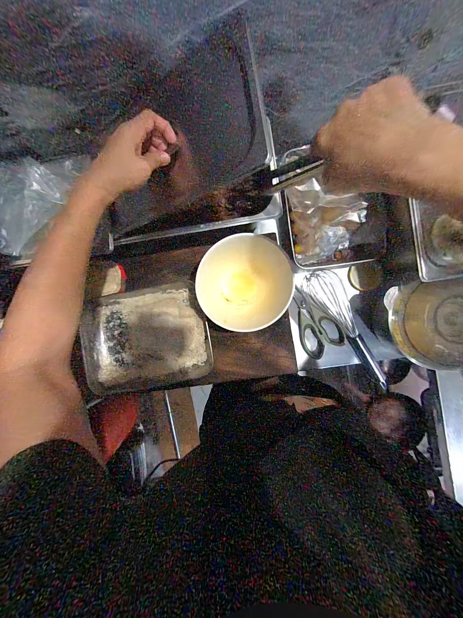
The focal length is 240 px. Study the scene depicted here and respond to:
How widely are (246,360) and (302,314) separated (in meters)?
0.164

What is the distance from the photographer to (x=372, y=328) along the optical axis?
52.1cm

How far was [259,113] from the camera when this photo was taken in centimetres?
37.6

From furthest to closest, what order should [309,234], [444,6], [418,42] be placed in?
[309,234]
[418,42]
[444,6]

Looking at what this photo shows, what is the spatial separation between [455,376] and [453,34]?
1.901 ft

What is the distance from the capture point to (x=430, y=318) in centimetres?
40.7

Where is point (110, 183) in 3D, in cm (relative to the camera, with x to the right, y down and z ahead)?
(-14.5, -15.1, 28.3)

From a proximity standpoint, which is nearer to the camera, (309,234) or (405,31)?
(405,31)

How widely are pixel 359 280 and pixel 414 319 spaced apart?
0.474 feet

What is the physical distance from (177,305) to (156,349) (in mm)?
102

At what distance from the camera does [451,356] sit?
40.0 cm

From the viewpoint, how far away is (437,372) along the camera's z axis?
0.520 metres

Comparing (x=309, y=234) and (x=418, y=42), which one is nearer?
(x=418, y=42)

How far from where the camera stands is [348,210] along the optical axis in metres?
0.494

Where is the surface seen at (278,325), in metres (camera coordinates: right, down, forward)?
(0.100, 0.035, 0.496)

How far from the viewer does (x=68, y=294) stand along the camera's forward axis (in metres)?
0.270

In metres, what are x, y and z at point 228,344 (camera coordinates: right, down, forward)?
(-0.005, 0.074, 0.499)

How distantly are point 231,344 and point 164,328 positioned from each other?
145 millimetres

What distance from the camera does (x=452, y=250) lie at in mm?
389

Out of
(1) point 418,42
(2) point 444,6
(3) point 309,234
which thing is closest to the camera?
(2) point 444,6

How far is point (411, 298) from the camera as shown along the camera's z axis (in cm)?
41.9

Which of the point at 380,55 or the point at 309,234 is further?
the point at 309,234

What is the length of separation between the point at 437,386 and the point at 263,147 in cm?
61.4
